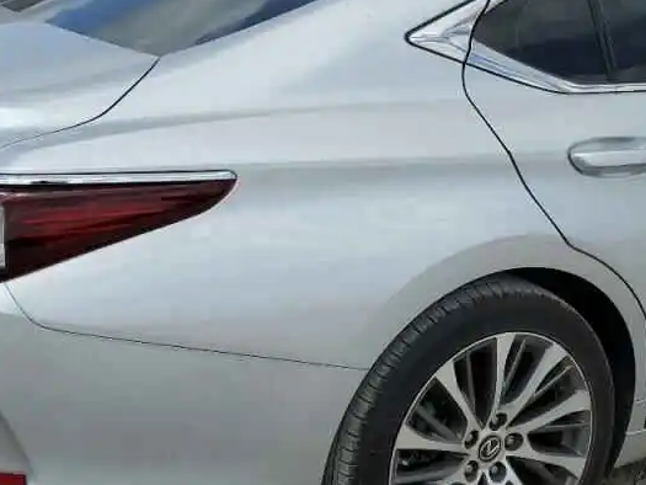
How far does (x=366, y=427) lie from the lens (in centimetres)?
247

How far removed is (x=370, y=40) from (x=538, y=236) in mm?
526

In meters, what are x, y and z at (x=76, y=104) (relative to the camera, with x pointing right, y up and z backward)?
(-0.44, 0.25, -2.36)

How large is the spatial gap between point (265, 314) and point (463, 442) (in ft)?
1.91

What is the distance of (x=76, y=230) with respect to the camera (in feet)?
7.33

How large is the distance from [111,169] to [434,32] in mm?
760

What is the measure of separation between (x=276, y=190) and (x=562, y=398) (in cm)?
84

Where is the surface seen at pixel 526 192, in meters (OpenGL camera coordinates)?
(0.42, 0.10, -2.58)

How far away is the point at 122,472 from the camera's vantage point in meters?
2.32

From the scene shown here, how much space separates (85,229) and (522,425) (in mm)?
1040

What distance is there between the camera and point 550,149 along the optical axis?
263 cm

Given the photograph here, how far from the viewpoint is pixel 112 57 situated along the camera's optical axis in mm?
2600

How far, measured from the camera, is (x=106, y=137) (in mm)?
2286

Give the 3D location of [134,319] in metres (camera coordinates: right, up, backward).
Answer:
(-0.32, -0.13, -2.24)

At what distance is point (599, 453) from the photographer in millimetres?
2842

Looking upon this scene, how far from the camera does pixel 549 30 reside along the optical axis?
2742 mm

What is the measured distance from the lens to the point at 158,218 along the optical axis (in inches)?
89.6
